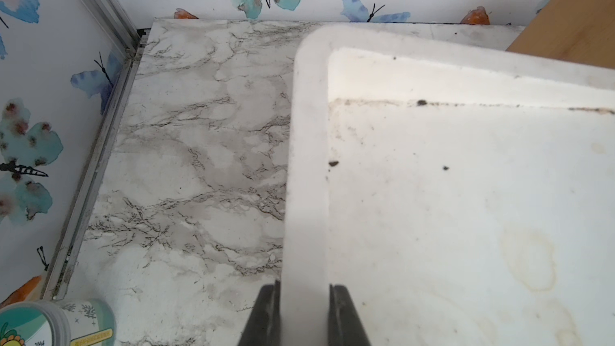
To point the jaws dead-on at the jar at (33,342), how much should they move horizontally and vertically in the gripper's own frame?
left by 8.9 in and down by 6.3 in
I need the approach-axis distance from the fingertips to the jar at (33,342).
2.9 in
